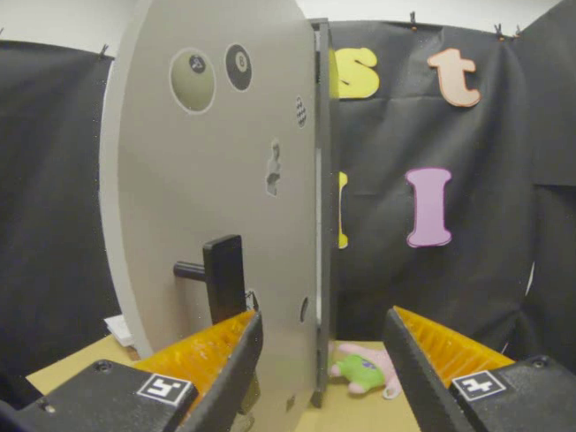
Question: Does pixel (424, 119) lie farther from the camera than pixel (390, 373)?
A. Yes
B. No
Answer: A. Yes

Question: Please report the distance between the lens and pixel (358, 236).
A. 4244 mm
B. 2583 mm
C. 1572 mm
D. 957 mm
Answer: D. 957 mm

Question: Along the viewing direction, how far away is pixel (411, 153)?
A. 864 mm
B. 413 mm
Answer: A. 864 mm

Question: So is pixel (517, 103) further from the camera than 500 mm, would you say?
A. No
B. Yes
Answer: B. Yes

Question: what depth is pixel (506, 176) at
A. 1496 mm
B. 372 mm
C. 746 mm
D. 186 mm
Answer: C. 746 mm

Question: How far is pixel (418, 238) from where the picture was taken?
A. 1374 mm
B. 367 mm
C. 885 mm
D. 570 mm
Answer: C. 885 mm

